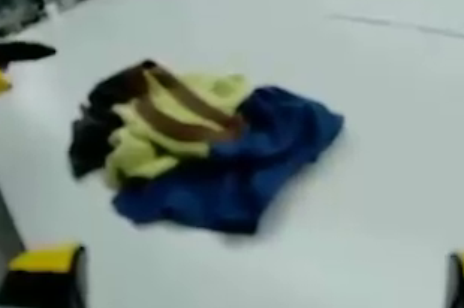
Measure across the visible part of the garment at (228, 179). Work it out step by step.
Physical size ≈ 15.7 cm
Edges: (172, 220), (326, 109)
Size in pixels = sqrt((326 - 172)^2 + (220 - 109)^2) = 190 px
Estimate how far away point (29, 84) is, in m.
0.556
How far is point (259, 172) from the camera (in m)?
0.226
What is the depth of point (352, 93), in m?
0.337
